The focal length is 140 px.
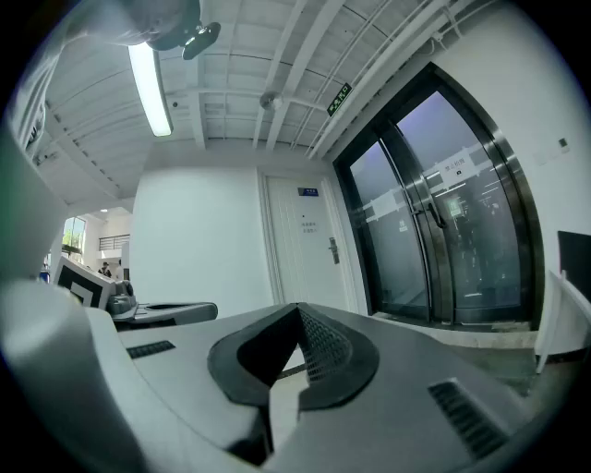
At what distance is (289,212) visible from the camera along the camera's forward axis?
162.2 centimetres

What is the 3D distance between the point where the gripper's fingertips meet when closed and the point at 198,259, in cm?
137.9

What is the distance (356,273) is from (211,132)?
2.61 meters

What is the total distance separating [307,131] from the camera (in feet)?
5.44

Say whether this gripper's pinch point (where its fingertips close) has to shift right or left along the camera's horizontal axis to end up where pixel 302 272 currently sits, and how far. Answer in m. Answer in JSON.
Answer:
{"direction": "right", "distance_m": 0.064}

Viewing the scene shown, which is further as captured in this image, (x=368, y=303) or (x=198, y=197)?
(x=368, y=303)

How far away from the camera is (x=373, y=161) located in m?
1.53

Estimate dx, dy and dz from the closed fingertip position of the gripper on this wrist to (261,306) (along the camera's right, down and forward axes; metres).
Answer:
(-0.335, 0.623, 1.135)

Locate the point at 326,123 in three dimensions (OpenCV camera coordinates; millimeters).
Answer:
(371, -1441, 1476)

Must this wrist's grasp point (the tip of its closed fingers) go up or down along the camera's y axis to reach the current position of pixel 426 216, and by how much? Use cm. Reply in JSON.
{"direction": "up", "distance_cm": 23.9}

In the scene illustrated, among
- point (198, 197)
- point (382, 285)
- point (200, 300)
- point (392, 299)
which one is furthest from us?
point (382, 285)

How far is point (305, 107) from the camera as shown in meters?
1.30

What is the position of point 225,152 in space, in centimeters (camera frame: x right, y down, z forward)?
(-87.7, -102.3, 145.4)

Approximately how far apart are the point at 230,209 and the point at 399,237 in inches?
72.70

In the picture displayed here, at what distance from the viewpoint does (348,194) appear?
195.4 cm

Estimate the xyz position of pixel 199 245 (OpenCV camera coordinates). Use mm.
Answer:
(-918, 86, 1159)

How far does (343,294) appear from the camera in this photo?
64.12 inches

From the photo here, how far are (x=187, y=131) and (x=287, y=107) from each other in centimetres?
121.0

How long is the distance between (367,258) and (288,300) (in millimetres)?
1178

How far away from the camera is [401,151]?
1150 millimetres

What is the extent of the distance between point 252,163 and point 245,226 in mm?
810

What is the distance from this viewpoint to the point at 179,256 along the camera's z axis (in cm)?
106.4

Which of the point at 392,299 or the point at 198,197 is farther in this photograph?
the point at 392,299

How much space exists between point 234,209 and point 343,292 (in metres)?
1.60

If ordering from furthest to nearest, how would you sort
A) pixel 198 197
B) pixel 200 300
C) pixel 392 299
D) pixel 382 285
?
pixel 382 285
pixel 392 299
pixel 198 197
pixel 200 300

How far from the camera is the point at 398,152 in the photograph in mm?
1182

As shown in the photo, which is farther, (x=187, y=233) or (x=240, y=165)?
(x=240, y=165)
